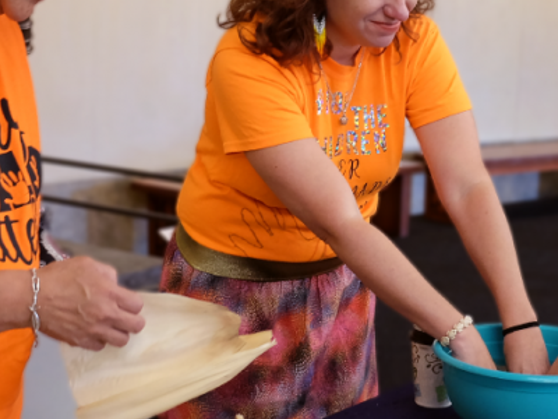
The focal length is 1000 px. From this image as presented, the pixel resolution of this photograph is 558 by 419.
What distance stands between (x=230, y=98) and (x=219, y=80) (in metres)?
0.05

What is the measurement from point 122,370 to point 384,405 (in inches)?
20.0

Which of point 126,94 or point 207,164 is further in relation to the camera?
point 126,94

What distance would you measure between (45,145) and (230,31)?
10.9 feet

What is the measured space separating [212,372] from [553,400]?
1.39 feet

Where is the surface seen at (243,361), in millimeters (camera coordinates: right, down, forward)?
(-42, 179, 1187)

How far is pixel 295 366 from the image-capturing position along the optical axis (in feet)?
5.64

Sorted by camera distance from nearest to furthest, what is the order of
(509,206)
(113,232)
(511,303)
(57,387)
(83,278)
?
1. (83,278)
2. (511,303)
3. (57,387)
4. (113,232)
5. (509,206)

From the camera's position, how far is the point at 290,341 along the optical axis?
1.71 m

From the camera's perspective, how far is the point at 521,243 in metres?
6.14

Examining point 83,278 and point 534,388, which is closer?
point 83,278

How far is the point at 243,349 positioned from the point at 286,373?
528 mm

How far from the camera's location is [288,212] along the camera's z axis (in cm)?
165

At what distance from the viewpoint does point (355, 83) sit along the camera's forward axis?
167 cm

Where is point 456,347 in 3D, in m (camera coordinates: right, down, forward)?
(0.24, 0.19, 1.37)

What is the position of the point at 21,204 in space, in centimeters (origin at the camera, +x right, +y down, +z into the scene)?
(-31, -1, 120)

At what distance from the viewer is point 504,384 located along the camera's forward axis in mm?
1256

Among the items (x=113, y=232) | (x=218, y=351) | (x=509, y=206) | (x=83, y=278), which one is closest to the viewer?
(x=83, y=278)

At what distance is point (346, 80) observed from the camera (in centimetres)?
166

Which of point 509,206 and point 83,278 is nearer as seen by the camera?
point 83,278

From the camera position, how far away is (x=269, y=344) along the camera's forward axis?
1210mm

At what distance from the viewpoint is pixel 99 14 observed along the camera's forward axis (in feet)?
15.7

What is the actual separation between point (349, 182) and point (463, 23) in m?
5.30
